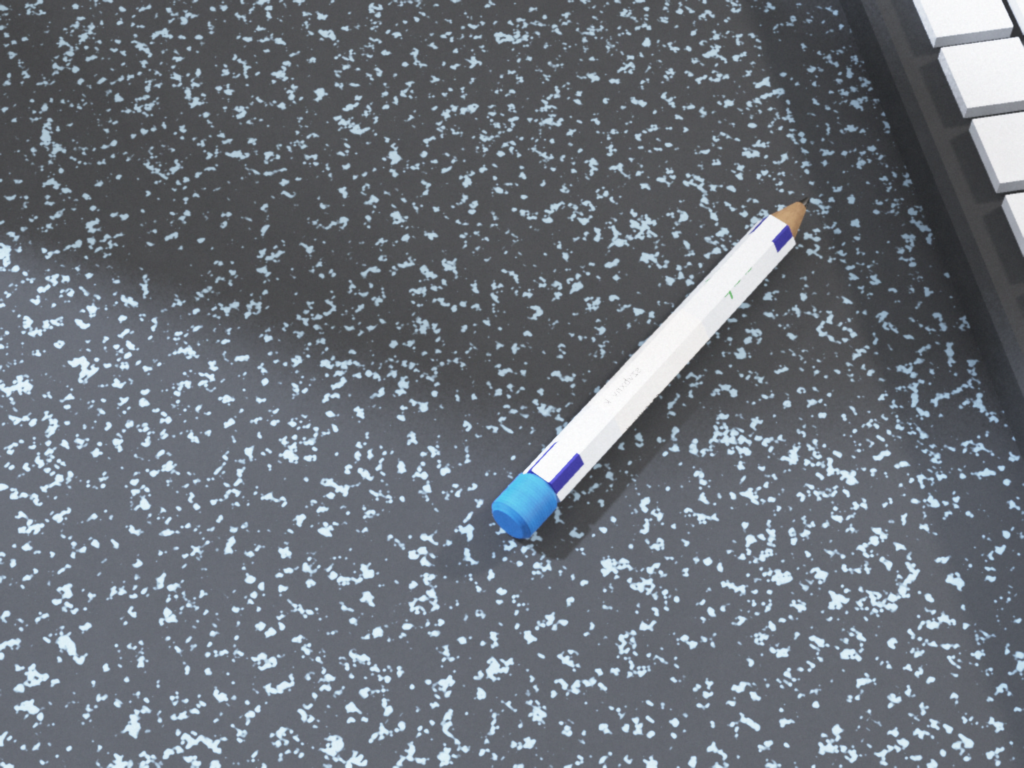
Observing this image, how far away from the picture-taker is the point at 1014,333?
31.7cm

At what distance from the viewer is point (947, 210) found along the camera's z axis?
1.097 ft

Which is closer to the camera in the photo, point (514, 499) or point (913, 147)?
point (514, 499)

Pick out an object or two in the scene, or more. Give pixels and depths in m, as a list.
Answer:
- pencil (645, 374): 0.318 m

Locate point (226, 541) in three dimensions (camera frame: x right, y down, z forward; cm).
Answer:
(-5.0, 2.7, 30.8)

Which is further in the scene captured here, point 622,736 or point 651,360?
point 651,360

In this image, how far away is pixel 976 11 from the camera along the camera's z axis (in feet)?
1.167

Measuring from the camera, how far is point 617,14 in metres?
0.378

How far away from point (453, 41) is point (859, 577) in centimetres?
14.5

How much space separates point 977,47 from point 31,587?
20.7cm

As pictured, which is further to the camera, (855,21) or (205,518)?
(855,21)

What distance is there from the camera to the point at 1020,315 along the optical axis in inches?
12.55

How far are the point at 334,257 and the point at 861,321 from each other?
0.101 m

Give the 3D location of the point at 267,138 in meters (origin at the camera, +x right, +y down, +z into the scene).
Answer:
(-0.049, -0.050, 0.359)

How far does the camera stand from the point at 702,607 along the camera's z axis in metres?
0.302

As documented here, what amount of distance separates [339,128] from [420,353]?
0.058 metres

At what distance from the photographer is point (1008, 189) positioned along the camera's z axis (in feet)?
1.095

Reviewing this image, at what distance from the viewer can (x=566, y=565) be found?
0.306 meters
